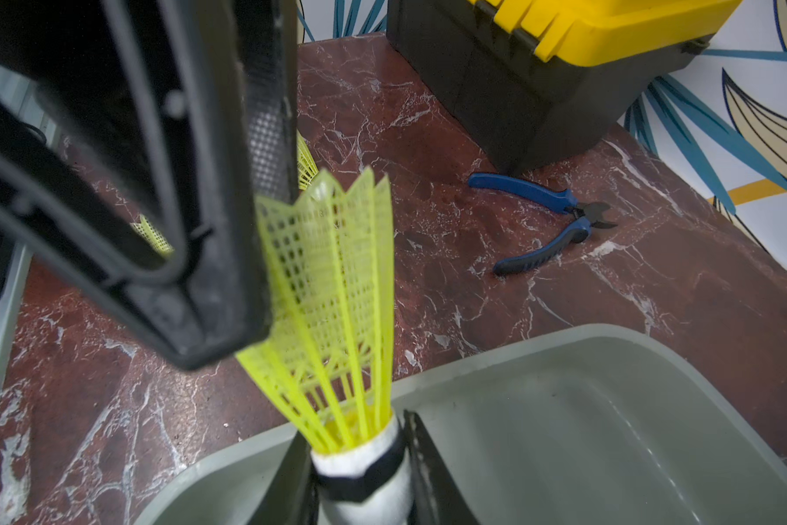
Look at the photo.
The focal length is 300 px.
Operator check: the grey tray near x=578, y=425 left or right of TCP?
Pretty sure it's right.

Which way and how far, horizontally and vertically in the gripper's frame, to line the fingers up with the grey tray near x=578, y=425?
It's 16.1 centimeters to the right and 11.3 centimeters down.

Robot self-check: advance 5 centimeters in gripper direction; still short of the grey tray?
Yes

